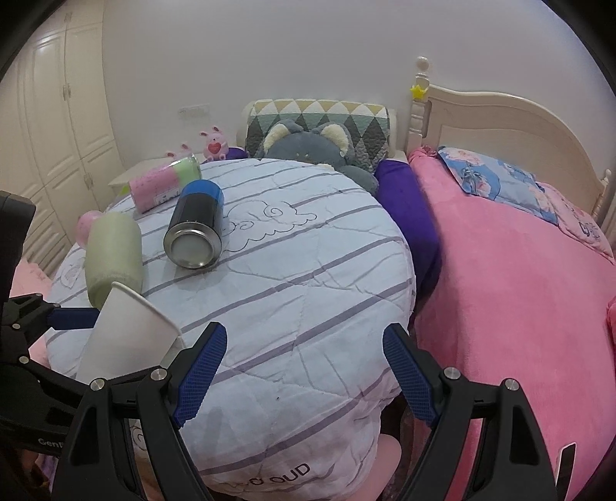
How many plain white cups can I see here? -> There is one plain white cup.
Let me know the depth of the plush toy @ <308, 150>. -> Roughly 85.4 cm from the viewpoint.
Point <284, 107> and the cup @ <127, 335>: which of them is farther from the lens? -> Farther: point <284, 107>
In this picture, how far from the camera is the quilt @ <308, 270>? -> About 23.8 cm.
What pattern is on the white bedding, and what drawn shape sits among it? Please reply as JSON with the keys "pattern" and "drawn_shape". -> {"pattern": "stripes", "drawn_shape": "cloud"}
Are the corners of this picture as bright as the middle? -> No, the corners are darkened, especially at the top.
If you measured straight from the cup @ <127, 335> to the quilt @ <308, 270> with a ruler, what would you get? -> I get 17.5 cm.
